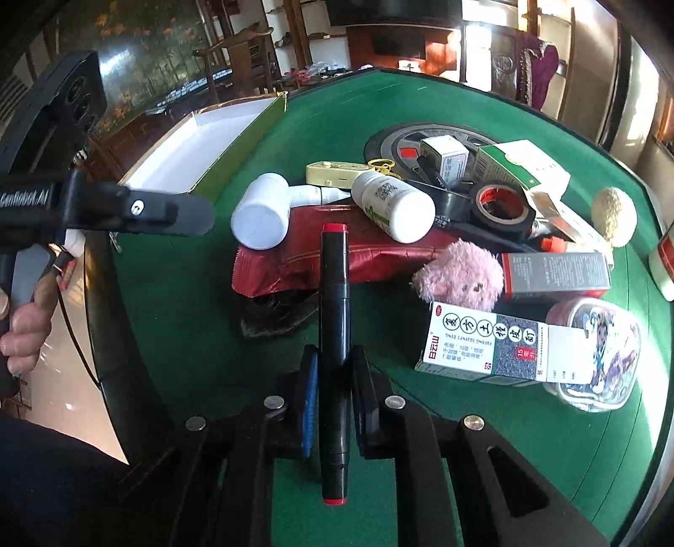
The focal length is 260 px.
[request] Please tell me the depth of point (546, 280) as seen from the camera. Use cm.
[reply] Close to 12.7 cm.
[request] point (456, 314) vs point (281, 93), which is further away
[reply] Point (281, 93), by depth.
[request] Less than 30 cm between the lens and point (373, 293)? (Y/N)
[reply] Y.
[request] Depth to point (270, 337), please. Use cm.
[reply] 17.8 cm or so.
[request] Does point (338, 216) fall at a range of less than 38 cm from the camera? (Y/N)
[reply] Y.
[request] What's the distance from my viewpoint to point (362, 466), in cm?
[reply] Depth: 12.4 cm.
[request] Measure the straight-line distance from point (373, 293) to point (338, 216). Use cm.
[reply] 6.0 cm
